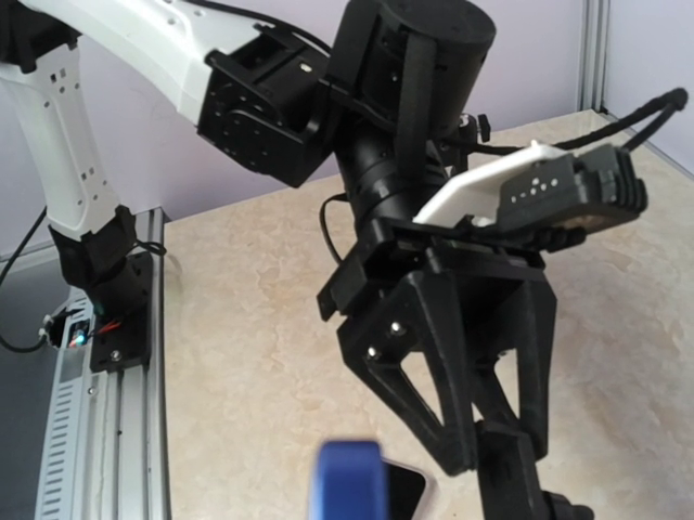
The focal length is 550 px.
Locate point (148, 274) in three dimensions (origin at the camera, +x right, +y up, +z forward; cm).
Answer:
(-25.0, -1.8, 69.0)

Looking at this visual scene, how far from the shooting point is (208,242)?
73.6 centimetres

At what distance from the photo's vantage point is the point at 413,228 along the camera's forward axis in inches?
9.17

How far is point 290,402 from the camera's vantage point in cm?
51.2

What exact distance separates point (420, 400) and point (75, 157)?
0.392 m

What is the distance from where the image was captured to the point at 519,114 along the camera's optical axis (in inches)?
35.31

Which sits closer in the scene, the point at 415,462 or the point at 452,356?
the point at 452,356

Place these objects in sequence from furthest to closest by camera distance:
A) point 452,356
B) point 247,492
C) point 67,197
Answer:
point 67,197
point 247,492
point 452,356

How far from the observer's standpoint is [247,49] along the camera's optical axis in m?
0.307

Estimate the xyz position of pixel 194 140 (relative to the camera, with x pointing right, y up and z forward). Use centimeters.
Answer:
(-21.4, 17.5, 78.1)

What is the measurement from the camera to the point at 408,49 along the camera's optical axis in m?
0.234

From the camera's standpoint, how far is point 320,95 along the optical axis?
283 mm

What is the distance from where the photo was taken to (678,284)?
53.8 centimetres

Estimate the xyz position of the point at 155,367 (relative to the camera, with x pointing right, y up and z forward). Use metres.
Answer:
(-0.200, -0.115, 0.571)

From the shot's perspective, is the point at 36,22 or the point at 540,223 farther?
the point at 36,22

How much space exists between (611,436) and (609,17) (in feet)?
2.227

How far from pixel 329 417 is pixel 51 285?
0.465 m

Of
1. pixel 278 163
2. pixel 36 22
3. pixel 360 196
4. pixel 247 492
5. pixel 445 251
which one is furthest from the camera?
pixel 247 492

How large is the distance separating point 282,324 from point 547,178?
436 millimetres

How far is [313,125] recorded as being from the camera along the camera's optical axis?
29.1 cm

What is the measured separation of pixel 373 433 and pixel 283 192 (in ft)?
1.414

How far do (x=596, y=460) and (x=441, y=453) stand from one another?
10.86 inches

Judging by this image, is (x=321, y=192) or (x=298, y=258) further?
(x=321, y=192)
